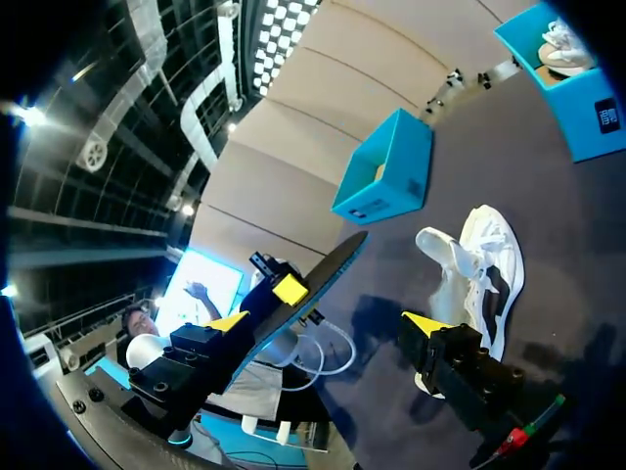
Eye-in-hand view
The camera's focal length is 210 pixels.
Which is more close to camera, the point at (344, 190) or the shoe seen at (479, 263)?
a. the point at (344, 190)
b. the shoe seen at (479, 263)
-> b. the shoe seen at (479, 263)
Would you say the point at (425, 301) is behind the point at (190, 99), depth-wise, from the camera's view?
a. Yes
b. No
-> b. No
How far is the point at (265, 245) from where the picture was taken?
a. 0.94 m
b. 1.94 m
-> b. 1.94 m
Where along the depth axis is the point at (384, 69), counting from the camera?
a. 0.84 m
b. 7.22 m
c. 1.72 m
d. 3.53 m
-> c. 1.72 m
The point at (197, 132) nearer to the lens than the point at (285, 258)?
a. Yes
b. No
-> b. No
